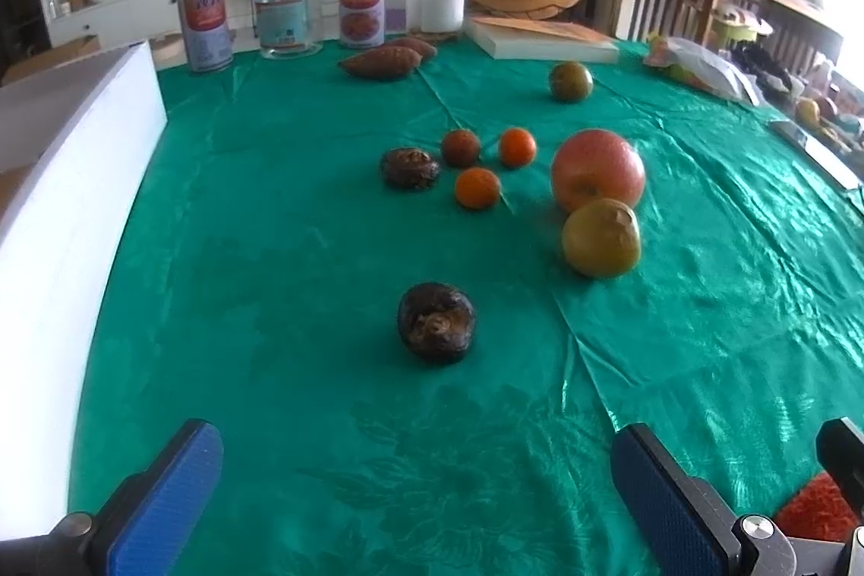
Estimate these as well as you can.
(1) Which one, the dark wrinkled fruit at (436, 322) or the large red-orange fruit at (599, 168), is not the rightmost of the two?
Solution: The dark wrinkled fruit.
(2) To push the large red-orange fruit at (599, 168) closer to the dark wrinkled fruit at (436, 322), which way in the camera image should the gripper shove it, right or left?
Solution: Left.
(3) Of left or right, which half of the picture contains the part of the white open box at (41, 213)?
Solution: Left.
(4) Moving sideways, through which edge could the yellow-green fruit at (600, 236) leave the frame only after the longer trip: left or right?
Solution: Left.
